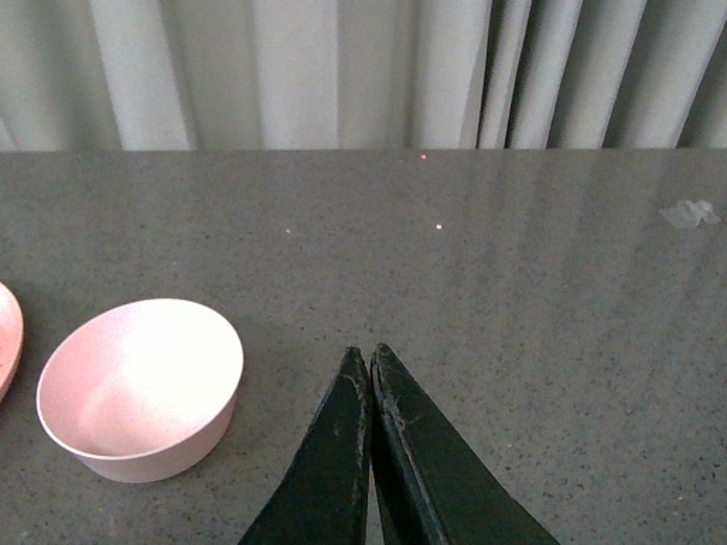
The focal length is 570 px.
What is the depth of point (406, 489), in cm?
7.3
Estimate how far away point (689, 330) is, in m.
0.423
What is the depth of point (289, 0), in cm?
58.6
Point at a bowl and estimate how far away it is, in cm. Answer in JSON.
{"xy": [139, 389], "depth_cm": 37.5}
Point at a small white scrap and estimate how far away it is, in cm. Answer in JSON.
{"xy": [688, 213], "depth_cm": 56.6}
